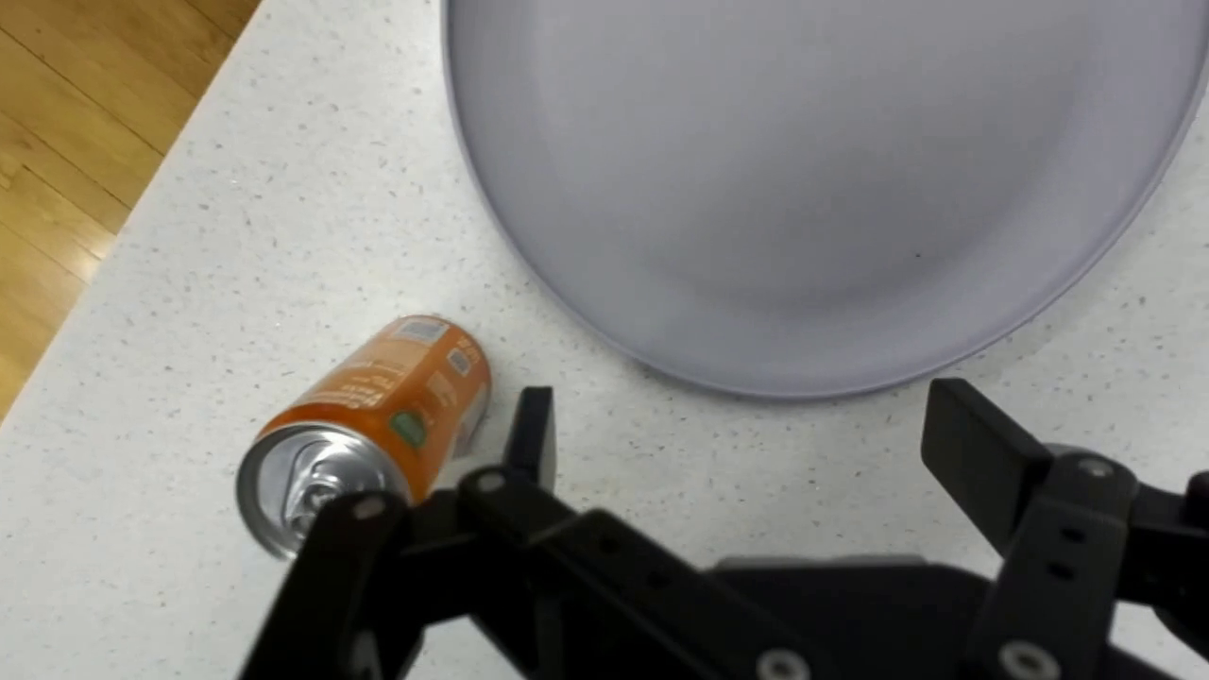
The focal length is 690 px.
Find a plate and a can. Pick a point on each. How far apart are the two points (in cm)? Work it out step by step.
Plate: at (804, 189), depth ≈ 26.2 cm
Can: at (396, 387), depth ≈ 21.8 cm
Offset across the image ≈ 15.8 cm
Depth offset = 26.2 − 21.8 = 4.4 cm
Straight-line distance = √(offset across the image² + depth offset²) = √(15.8² + 4.4²) = 16.4 cm
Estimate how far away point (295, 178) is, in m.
0.272
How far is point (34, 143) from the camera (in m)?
1.130
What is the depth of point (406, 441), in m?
0.201
